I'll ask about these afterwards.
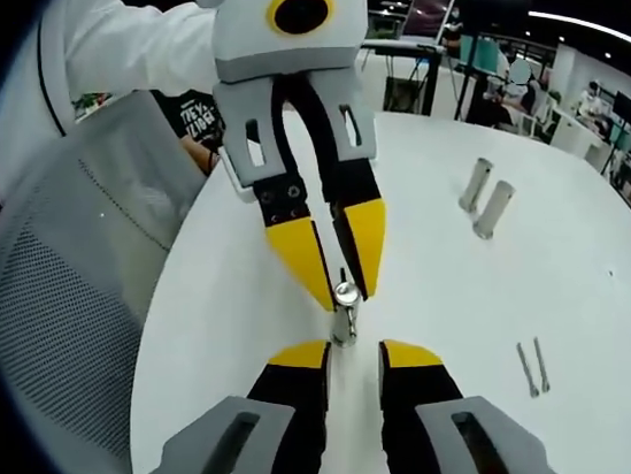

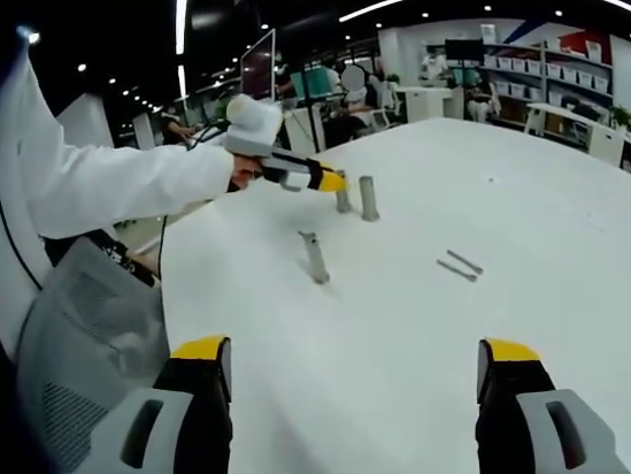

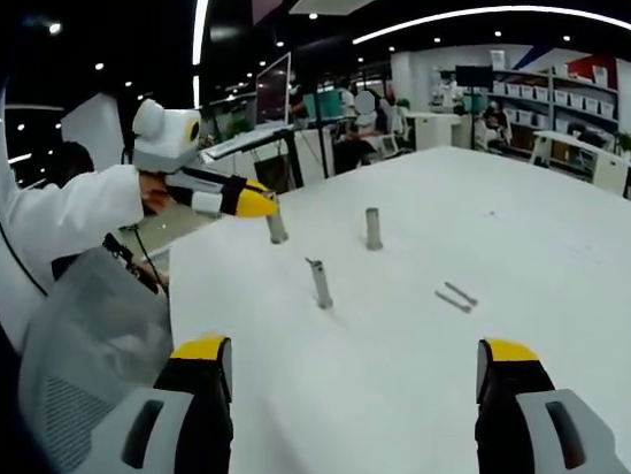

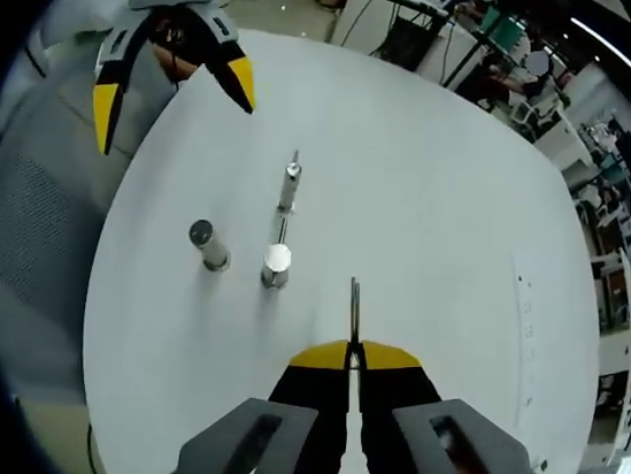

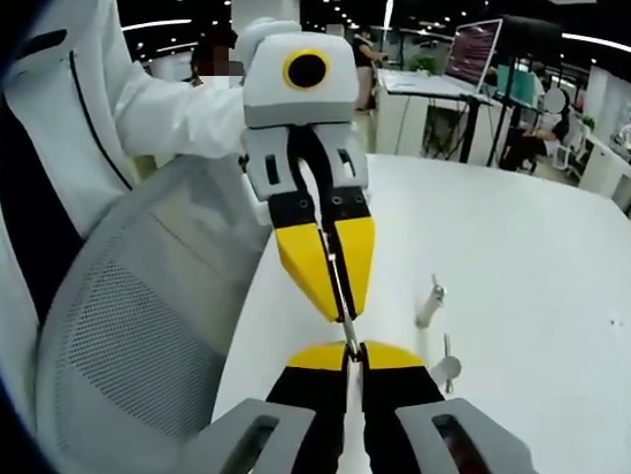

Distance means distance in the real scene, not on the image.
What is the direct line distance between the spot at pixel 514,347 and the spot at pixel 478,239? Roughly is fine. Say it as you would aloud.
Nineteen centimetres
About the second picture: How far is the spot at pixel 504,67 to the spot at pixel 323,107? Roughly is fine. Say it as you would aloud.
Four hundred eighteen centimetres
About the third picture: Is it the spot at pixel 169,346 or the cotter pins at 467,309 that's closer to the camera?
The cotter pins at 467,309
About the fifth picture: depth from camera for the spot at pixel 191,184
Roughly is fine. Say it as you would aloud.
Twenty-nine centimetres
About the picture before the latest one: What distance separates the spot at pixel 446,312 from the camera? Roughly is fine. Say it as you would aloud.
Twenty-four centimetres
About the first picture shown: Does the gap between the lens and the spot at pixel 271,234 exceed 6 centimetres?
Yes
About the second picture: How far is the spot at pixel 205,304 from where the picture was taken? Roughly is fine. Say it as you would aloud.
Twenty-nine centimetres
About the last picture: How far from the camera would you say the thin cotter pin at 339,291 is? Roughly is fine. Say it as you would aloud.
Eleven centimetres
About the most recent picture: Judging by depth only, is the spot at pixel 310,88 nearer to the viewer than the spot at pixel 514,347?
Yes
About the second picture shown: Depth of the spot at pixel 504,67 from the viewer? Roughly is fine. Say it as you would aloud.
Two hundred eighty-three centimetres
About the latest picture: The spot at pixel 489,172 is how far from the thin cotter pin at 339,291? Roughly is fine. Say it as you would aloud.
Sixty centimetres
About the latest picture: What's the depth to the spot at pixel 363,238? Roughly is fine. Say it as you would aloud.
Twelve centimetres
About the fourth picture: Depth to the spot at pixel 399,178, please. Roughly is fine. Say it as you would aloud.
Thirty centimetres
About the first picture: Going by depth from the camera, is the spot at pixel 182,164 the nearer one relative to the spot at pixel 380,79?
Yes
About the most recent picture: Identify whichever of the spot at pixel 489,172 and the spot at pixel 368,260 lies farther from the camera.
The spot at pixel 489,172
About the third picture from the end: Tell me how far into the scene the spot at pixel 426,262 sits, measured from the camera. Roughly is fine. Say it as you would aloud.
Thirty-two centimetres
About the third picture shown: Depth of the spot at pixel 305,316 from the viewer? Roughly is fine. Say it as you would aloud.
Twenty-eight centimetres
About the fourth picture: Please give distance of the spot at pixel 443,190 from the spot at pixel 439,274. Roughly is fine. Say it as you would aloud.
Thirteen centimetres
